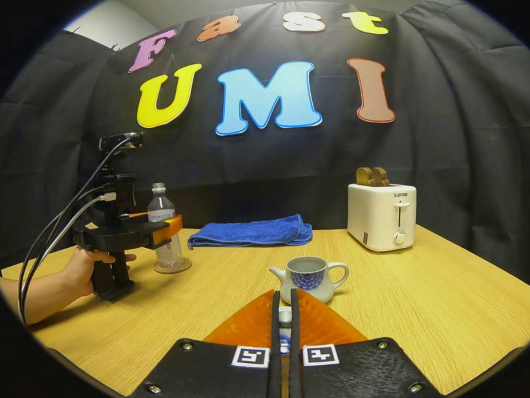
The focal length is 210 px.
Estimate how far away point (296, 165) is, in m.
0.649
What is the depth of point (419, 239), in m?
0.482
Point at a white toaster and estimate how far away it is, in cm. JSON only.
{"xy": [381, 205], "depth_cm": 41.5}
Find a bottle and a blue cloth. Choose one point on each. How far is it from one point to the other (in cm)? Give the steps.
Bottle: at (159, 208), depth ≈ 36.2 cm
Blue cloth: at (286, 231), depth ≈ 56.9 cm
Difference in the image plane ≈ 26.6 cm
Depth difference = 56.9 - 36.2 = 20.7 cm
Straight-line distance = sqrt(difference in the image plane^2 + depth difference^2) = sqrt(26.6^2 + 20.7^2) = 33.7 cm
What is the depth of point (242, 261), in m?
0.444
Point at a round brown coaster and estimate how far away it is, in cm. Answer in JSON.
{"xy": [168, 270], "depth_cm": 37.0}
